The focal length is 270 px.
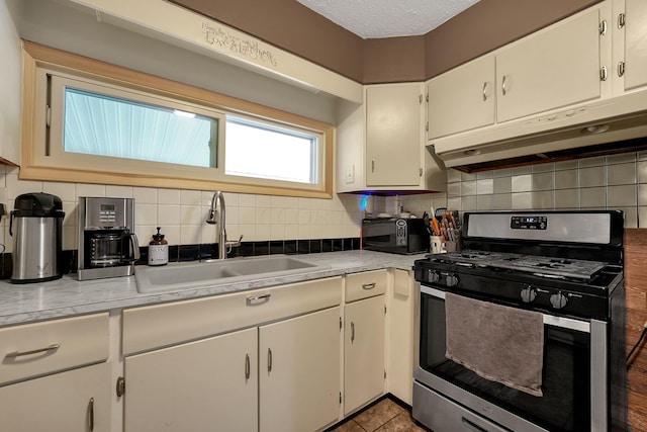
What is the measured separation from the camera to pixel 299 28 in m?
1.72

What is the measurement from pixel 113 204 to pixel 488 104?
206 cm

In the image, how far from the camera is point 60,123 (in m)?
1.28

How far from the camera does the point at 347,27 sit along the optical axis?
1.96m

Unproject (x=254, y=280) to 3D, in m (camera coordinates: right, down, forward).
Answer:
(-0.29, 0.27, 1.15)

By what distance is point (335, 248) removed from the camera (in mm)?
2227

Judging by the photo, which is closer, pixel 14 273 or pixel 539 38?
pixel 14 273

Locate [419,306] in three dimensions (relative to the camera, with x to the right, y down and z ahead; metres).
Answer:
(0.53, 0.50, 1.52)

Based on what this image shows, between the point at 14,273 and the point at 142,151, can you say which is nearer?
the point at 14,273

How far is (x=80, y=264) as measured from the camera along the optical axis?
1110mm

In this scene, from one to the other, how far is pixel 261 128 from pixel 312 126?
0.40m

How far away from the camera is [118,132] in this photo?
57.7 inches

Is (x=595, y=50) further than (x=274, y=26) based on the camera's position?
No

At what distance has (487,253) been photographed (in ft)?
5.50

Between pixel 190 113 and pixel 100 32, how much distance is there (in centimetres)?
51

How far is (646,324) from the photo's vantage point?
49.8 inches

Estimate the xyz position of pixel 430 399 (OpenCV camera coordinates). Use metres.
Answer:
(0.55, 0.94, 1.41)

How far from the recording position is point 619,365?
1.13 metres

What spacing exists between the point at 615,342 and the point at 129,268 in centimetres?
196

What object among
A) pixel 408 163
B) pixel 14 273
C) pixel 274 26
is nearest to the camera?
pixel 14 273

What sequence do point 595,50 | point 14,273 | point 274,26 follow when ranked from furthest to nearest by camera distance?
point 274,26
point 595,50
point 14,273

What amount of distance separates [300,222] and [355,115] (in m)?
0.92

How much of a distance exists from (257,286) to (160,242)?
0.64 metres
